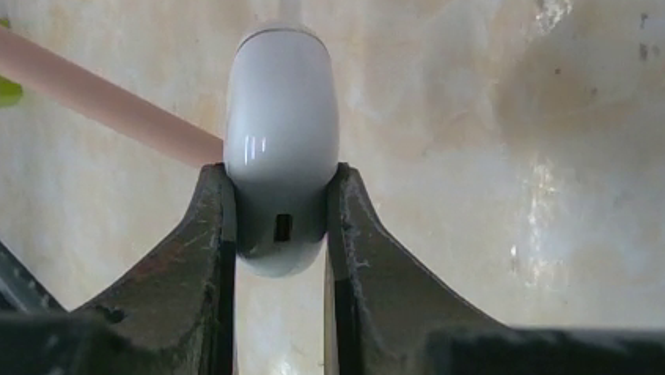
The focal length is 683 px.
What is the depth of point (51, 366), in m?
0.03
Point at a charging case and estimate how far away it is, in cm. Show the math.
Location: (279, 123)
Edges: (281, 29), (281, 275)
Span in the image = 275 - 29 = 246 px
True span: about 4.9 cm
Depth = focal length * true span / span in the image = 683 * 4.9 / 246 = 13.6 cm
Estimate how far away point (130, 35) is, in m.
0.36
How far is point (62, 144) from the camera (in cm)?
46.9
